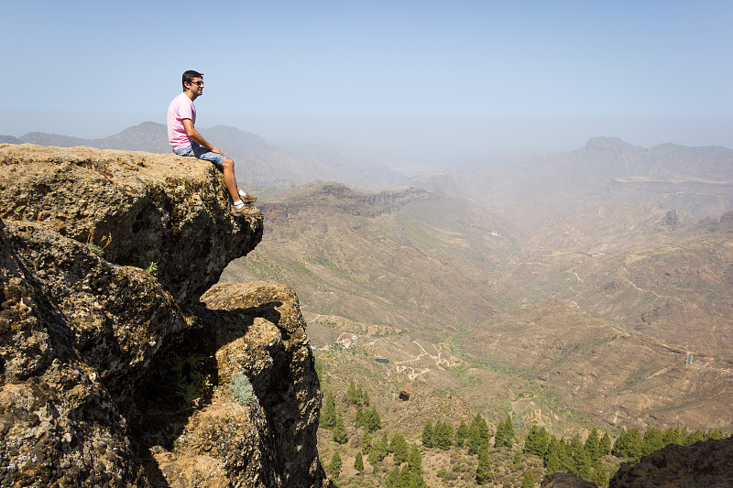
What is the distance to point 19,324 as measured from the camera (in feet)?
15.5

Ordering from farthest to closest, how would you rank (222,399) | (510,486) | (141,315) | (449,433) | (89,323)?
1. (449,433)
2. (510,486)
3. (222,399)
4. (141,315)
5. (89,323)

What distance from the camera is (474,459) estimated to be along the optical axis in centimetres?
5178

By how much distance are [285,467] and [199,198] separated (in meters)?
9.44

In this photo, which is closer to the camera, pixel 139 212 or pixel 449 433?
pixel 139 212

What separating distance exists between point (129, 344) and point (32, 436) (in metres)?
3.00

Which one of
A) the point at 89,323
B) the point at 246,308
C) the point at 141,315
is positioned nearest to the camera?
the point at 89,323

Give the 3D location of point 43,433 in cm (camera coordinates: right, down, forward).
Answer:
(-375, 220, 438)

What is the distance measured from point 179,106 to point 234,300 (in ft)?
25.0

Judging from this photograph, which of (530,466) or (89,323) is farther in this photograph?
(530,466)

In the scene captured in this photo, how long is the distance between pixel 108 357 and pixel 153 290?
1537 mm

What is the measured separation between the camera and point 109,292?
272 inches

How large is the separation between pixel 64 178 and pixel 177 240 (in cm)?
280

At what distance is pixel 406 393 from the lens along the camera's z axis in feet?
258

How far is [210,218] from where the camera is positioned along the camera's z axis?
1059 cm

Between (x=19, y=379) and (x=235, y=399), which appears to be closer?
(x=19, y=379)

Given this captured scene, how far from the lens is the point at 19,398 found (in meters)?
4.41

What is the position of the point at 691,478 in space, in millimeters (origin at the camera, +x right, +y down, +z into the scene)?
(16256, 11739, 18859)

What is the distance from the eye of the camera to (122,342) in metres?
7.02

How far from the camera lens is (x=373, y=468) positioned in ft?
164

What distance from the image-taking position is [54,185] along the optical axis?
754 cm

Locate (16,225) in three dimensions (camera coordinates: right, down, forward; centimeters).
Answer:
(-568, -30, 611)

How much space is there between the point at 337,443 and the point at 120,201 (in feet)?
204
